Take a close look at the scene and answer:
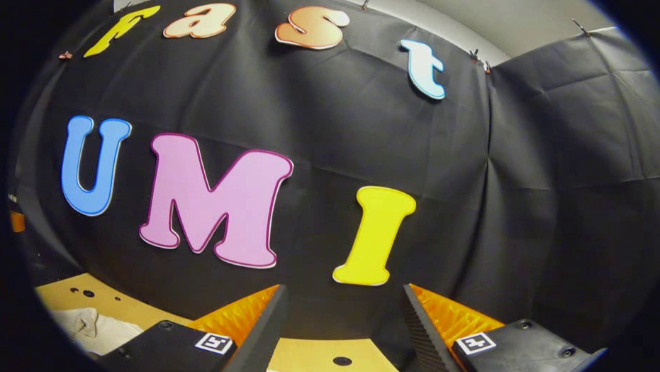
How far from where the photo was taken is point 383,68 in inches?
23.82

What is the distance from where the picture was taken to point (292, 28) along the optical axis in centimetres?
50.4

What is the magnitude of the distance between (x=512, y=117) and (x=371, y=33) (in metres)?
0.652

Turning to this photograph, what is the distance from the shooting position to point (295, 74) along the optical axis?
51.8cm

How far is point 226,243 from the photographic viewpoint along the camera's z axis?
475 mm

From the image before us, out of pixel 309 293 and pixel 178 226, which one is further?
pixel 309 293

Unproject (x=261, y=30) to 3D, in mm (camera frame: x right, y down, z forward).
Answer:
(-201, -498, 480)

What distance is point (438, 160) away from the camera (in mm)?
638

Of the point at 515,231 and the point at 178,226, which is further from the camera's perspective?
the point at 515,231

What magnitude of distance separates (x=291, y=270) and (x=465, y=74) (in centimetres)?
104.7

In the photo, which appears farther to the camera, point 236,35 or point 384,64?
point 384,64

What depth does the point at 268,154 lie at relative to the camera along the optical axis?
504 mm

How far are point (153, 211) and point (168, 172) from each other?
112 mm

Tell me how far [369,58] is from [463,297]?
92.6 centimetres

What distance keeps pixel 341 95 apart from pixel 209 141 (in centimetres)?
35.5

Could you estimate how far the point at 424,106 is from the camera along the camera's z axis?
2.103 feet

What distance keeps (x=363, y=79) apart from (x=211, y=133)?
17.19 inches

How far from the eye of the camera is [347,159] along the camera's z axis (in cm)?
55.6

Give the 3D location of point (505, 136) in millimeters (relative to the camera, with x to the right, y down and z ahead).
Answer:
(665, -217, 659)

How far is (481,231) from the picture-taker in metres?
0.633

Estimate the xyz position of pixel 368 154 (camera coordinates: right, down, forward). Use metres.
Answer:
(0.100, -0.092, 0.572)
